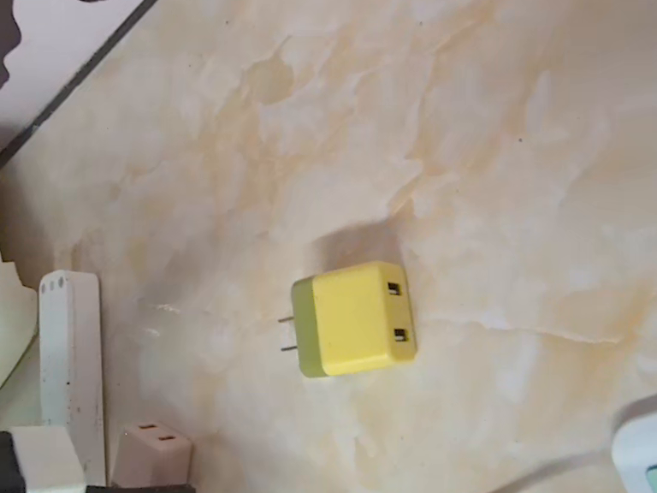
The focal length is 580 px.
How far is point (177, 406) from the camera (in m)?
0.350
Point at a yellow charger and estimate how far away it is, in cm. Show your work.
Position in the image: (356, 319)
Edge pixels: (294, 330), (412, 308)
Span in the image = √((412 − 294)² + (330 − 308)²) = 120 px
True span ≈ 5.3 cm
Distance = focal length × true span ÷ span in the image = 580 × 5.3 ÷ 120 = 25.6 cm
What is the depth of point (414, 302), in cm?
25.4
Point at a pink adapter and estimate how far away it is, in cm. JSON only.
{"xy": [155, 454], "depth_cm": 33.0}
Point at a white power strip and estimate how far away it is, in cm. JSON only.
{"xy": [72, 336], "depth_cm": 38.2}
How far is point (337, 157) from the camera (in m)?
0.286
